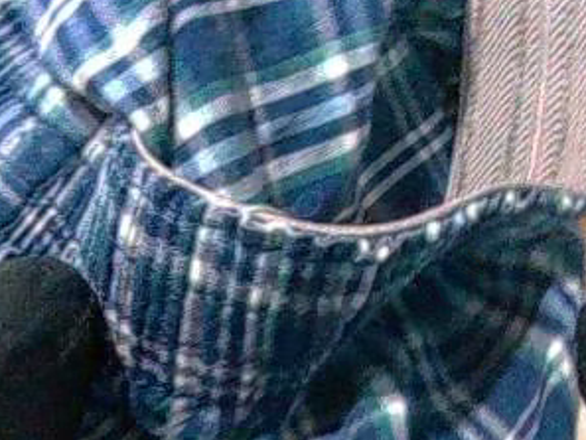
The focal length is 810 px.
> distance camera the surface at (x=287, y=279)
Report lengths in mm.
Approximately 89 mm.
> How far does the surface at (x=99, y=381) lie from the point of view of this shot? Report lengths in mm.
Approximately 91 mm.
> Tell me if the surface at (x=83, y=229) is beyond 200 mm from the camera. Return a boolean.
False
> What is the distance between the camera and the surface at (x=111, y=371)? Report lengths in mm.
Approximately 91 mm.
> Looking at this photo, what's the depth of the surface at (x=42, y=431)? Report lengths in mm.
Approximately 75 mm.
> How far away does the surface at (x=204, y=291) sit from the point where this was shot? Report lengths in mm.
Approximately 88 mm.
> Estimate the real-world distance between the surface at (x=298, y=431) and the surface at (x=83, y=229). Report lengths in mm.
Approximately 35 mm.
